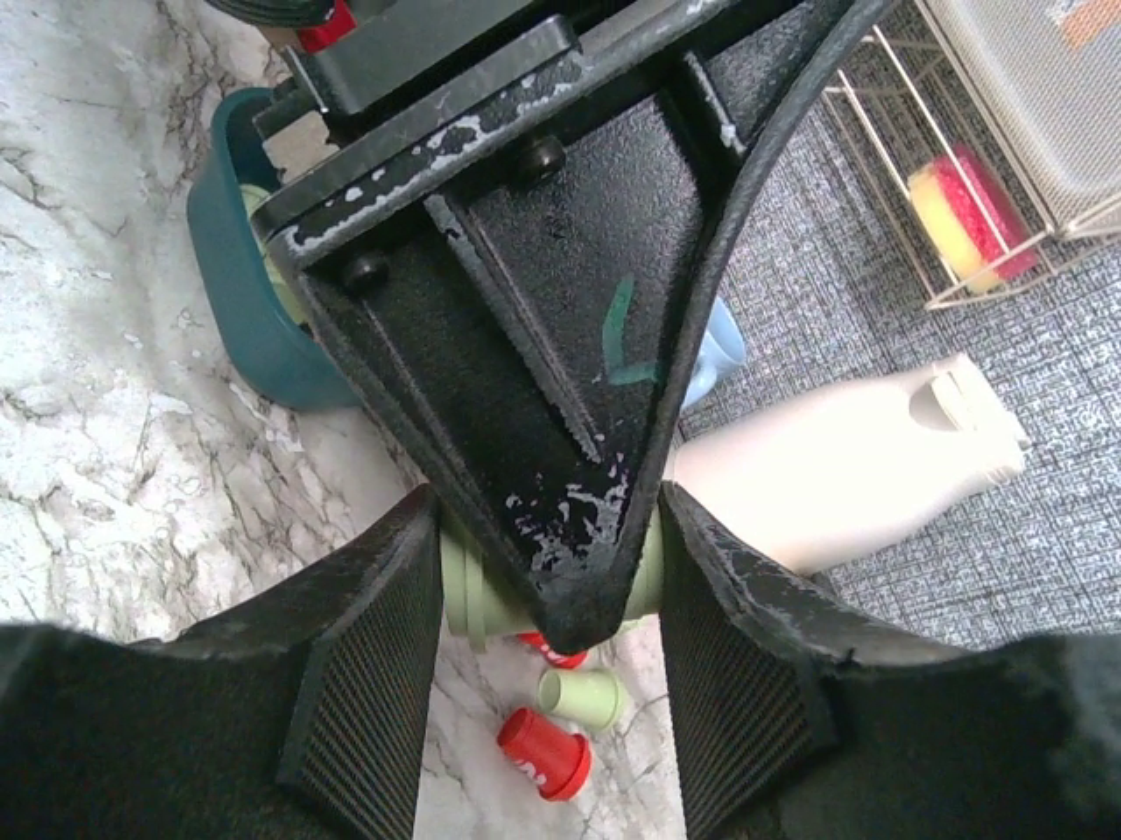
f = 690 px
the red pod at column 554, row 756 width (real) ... 29 mm
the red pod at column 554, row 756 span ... 51 mm
